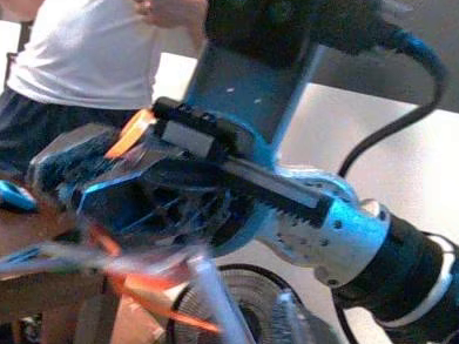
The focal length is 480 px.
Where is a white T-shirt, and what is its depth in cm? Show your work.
Pixel: (90, 54)
Opposite edges: (34, 24), (158, 36)
Apparent size = √((158 - 34)² + (36 - 24)²) = 125 px
Actual size ≈ 25.4 cm
Distance from the camera = focal length × actual size / apparent size = 480 × 25.4 / 125 = 97.5 cm
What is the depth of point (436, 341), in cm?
27.9
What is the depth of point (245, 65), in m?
0.183
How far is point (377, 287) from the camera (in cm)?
26.7
